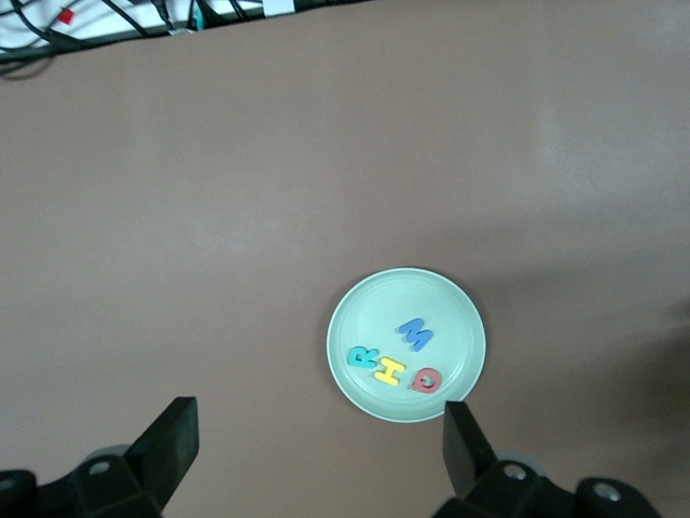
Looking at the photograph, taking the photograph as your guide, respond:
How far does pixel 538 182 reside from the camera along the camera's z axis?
53.1 cm

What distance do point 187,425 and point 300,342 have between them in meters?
0.42

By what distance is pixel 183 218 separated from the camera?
552 mm

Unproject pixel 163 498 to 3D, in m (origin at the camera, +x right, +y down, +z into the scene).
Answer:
(-0.055, 0.070, 0.123)

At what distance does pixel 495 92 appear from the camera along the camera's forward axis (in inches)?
20.65

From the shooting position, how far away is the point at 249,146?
21.30 inches

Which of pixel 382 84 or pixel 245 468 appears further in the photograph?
pixel 245 468

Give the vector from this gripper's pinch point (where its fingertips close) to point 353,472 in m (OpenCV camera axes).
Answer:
(0.017, 0.223, 0.405)

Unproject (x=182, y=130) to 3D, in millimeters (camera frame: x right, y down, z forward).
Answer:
(-216, -174, 543)

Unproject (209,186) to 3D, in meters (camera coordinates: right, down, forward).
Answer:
(-0.182, -0.102, 0.547)

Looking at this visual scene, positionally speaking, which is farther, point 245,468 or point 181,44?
point 245,468

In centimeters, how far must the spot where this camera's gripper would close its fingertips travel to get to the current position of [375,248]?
39.2

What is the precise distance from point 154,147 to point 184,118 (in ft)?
0.18

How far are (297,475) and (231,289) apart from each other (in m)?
0.27

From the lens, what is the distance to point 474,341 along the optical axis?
530 millimetres

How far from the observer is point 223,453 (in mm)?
574

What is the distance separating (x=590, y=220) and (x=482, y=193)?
14.3 cm

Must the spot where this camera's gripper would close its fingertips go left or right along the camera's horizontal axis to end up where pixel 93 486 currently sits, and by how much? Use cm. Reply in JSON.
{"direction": "left", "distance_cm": 4.9}

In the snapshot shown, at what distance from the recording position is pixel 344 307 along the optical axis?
21.12 inches

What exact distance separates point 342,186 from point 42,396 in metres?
0.51

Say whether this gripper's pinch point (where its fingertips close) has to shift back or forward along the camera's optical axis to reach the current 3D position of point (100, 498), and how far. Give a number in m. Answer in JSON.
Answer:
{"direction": "back", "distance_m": 0.073}

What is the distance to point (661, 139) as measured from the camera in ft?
1.71

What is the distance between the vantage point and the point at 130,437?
577mm

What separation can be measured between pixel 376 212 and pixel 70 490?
0.47m
